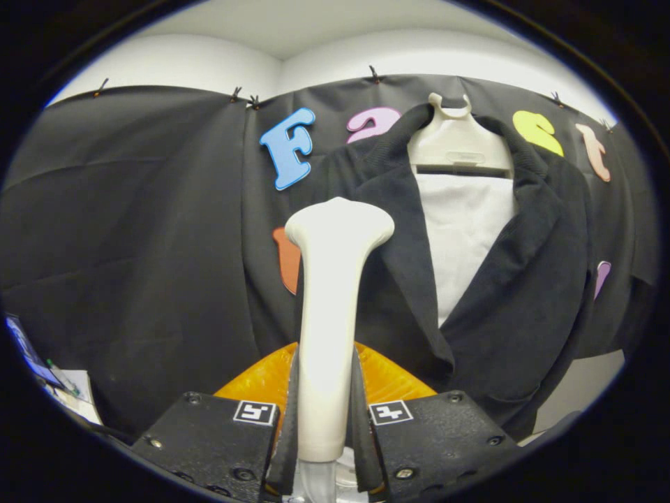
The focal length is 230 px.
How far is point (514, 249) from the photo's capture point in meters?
0.168

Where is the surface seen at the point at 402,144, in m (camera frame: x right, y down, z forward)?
(0.081, -0.147, 0.231)

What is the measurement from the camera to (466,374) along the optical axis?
7.57 inches

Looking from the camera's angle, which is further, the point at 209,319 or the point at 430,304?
the point at 209,319

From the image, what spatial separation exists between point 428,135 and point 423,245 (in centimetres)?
17.0

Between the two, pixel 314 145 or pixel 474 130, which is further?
pixel 314 145

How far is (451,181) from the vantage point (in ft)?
0.710

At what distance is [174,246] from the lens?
61.8cm

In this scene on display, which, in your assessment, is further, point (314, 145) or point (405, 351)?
point (314, 145)

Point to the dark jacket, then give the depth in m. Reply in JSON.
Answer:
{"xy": [503, 293], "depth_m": 0.180}

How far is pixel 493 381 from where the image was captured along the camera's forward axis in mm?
174

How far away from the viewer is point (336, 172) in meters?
0.287

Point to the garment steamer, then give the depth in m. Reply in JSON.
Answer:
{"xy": [332, 308], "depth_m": 0.122}

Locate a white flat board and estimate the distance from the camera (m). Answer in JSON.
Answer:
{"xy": [465, 230], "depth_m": 0.211}

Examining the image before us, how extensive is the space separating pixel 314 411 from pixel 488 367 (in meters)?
0.226

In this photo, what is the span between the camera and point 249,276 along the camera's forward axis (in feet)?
2.815

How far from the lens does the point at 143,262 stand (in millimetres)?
527

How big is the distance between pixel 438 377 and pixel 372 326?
117mm

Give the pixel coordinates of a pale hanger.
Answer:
(458, 140)

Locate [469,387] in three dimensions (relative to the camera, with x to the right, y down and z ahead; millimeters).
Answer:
(168, 190, 187)

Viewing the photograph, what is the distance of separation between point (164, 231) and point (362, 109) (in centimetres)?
85.0
